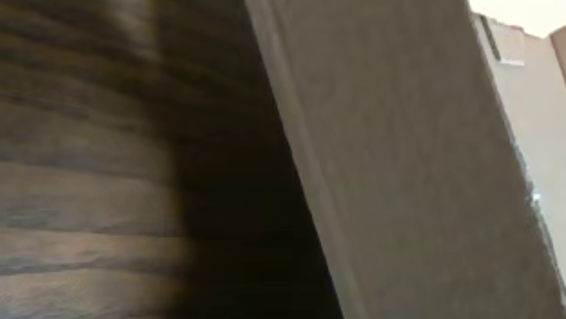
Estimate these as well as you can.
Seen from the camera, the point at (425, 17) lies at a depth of 3.7 inches.
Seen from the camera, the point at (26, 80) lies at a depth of 4.8 inches.
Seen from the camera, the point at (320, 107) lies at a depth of 4.2 inches.
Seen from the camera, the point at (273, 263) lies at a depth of 7.6 inches.
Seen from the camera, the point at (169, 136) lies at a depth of 6.0 inches.
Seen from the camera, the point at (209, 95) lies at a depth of 6.3 inches.
